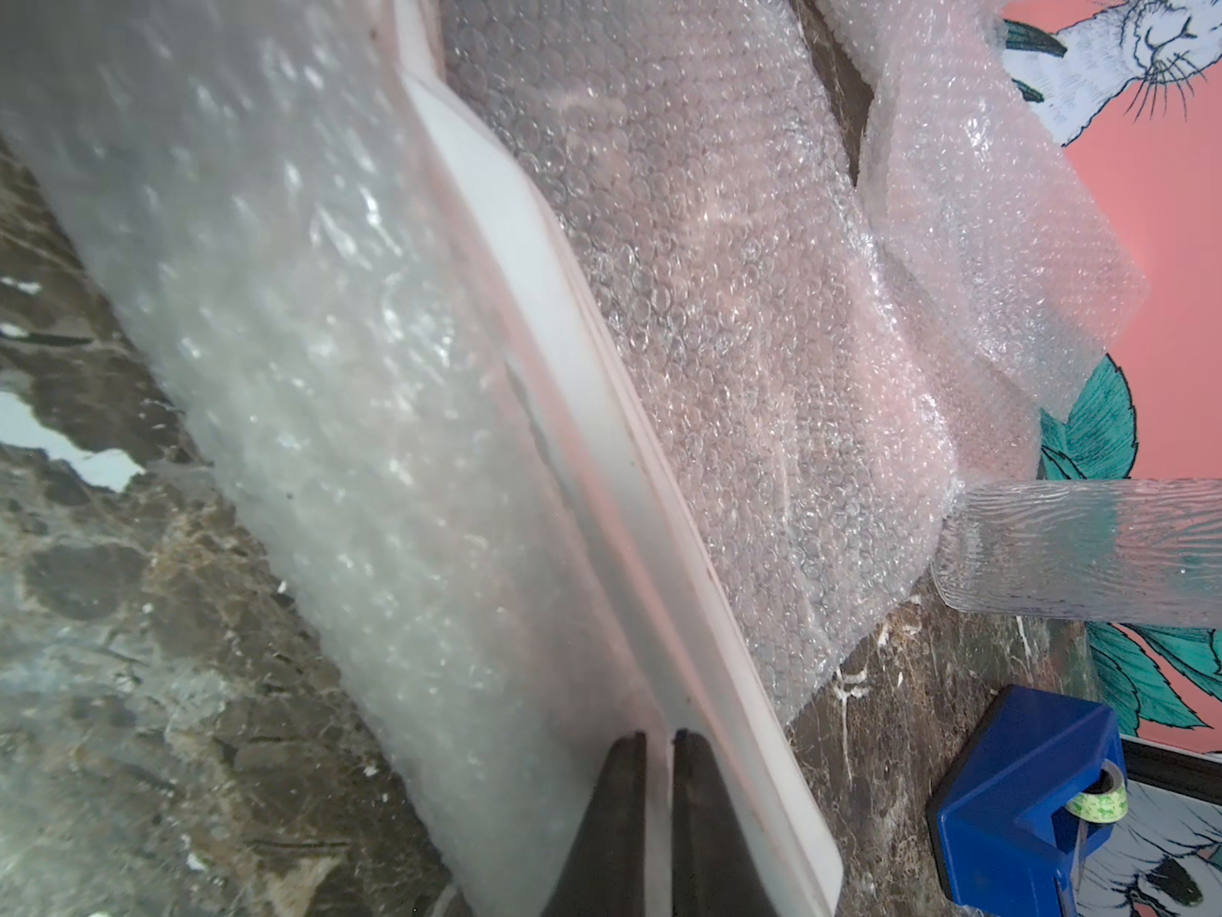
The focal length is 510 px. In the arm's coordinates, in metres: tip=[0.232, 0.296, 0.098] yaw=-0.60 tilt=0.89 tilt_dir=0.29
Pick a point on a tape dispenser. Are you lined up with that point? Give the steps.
Tape dispenser: pixel (1017, 779)
Where the gripper would land, going straight down: (495, 684)
Offset right in the image ≈ 0.317 m
Offset up in the image ≈ -0.080 m
Image right, in the arm's axes = (cos(yaw), sin(yaw)) = (cos(-0.60), sin(-0.60)) = (0.825, -0.565)
Image up, in the arm's axes = (-sin(yaw), cos(yaw)) = (0.565, 0.825)
Move = offset right × image right + offset up × image up = 0.317 × (0.825, -0.565) + (-0.080) × (0.565, 0.825) = (0.216, -0.245) m
Goal = tip + move = (0.232, 0.296) + (0.216, -0.245) = (0.448, 0.051) m
Length of the move = √(0.216² + (-0.245)²) = 0.327 m
Lined up (within 0.02 m)? 0.327 ≥ 0.02, so no
